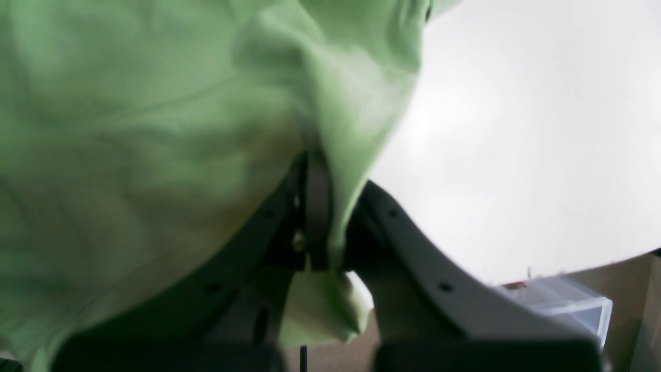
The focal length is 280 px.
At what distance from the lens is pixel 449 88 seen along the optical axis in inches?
6.04

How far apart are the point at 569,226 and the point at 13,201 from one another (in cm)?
29.4

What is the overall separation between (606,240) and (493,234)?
0.081 m

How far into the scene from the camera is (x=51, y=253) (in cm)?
12.6

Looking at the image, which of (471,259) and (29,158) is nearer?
(29,158)

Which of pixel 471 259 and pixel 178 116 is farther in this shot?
pixel 471 259

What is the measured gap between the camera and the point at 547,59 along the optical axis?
157 millimetres

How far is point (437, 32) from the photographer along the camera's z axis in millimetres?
148

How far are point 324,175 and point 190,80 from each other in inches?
3.03

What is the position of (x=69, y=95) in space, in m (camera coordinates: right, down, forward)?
(-0.110, -0.038, 0.117)

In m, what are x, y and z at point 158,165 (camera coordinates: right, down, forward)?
(-0.076, -0.009, 0.125)

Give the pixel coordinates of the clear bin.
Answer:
[563, 299]

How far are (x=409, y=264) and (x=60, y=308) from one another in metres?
0.162

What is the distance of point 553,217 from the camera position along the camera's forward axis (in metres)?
0.175

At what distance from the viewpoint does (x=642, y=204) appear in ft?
0.595

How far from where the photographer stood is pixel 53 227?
0.407ft

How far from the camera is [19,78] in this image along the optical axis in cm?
11.3
